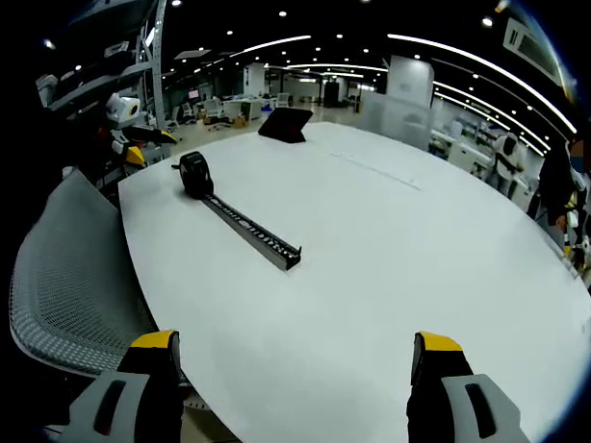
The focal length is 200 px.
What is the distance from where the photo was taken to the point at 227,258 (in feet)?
0.829

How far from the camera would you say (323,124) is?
1.076m

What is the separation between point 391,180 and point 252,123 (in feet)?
13.587

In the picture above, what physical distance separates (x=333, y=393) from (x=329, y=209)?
28.2 centimetres

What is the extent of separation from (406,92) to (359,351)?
19.394 feet

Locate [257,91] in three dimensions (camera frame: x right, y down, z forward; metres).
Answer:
(-1.152, -3.991, 5.256)

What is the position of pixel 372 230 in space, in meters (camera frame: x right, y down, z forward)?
(0.124, 0.013, 0.315)

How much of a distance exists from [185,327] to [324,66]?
699.1 cm

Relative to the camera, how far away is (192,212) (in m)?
0.333

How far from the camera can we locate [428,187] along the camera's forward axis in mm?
486

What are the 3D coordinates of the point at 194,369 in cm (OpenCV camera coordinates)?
(-9.5, 13.6, 13.5)

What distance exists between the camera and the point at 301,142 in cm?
70.4

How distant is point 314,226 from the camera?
1.031 feet

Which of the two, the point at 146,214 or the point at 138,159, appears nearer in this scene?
the point at 138,159

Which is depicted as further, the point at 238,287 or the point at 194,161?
the point at 194,161

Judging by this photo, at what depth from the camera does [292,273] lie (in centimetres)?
24.0

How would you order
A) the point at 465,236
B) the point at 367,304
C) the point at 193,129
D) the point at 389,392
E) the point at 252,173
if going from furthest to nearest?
the point at 193,129 > the point at 252,173 > the point at 465,236 > the point at 367,304 > the point at 389,392

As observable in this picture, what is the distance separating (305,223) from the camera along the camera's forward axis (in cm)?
32.0

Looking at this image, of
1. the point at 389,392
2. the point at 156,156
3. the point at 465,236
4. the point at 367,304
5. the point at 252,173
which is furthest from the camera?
the point at 156,156

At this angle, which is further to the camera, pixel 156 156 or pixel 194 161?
pixel 156 156

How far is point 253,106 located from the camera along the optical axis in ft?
12.940

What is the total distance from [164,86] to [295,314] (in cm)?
655.7

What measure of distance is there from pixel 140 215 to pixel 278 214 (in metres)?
0.286
